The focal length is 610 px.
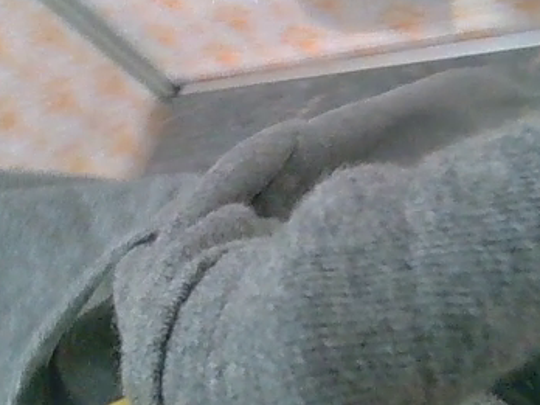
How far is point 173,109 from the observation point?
3.105 ft

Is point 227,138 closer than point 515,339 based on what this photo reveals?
No

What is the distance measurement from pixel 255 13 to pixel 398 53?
0.19m

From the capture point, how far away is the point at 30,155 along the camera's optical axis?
813 millimetres

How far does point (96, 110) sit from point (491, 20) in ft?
1.83

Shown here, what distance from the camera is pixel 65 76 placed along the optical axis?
854 mm

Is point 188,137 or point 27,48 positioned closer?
point 27,48

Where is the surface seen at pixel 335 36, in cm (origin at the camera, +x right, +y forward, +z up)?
(8.4, 76.4, 21.2)

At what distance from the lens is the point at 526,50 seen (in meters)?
0.63

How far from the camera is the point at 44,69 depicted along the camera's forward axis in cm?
82.6

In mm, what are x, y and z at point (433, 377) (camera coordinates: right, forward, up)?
(14, 52, -15)

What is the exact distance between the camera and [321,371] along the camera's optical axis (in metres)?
0.05

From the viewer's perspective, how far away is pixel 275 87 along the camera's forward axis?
0.83 m

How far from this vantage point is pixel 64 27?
2.782 feet

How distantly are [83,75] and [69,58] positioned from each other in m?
0.03

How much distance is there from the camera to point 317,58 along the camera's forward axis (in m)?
0.81

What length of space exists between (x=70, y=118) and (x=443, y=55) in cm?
51.8

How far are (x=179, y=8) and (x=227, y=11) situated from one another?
0.07 meters

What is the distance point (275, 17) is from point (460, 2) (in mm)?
230

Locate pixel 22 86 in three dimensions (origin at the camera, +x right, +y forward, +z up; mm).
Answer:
(-334, 801, 157)

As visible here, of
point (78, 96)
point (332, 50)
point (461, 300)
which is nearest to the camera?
point (461, 300)

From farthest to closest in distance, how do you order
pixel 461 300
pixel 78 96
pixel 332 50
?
pixel 78 96 → pixel 332 50 → pixel 461 300
